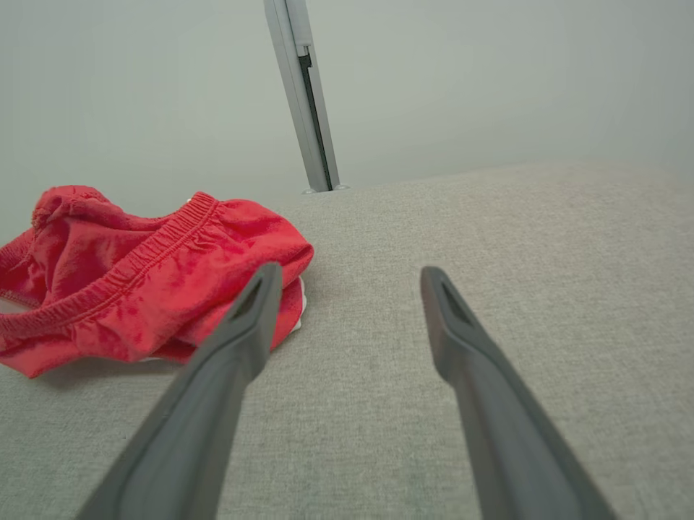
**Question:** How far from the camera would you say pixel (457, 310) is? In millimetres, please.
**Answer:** 90 millimeters

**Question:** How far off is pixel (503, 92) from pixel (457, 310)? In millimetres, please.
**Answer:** 644 millimeters

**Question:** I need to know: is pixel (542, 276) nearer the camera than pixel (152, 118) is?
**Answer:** yes

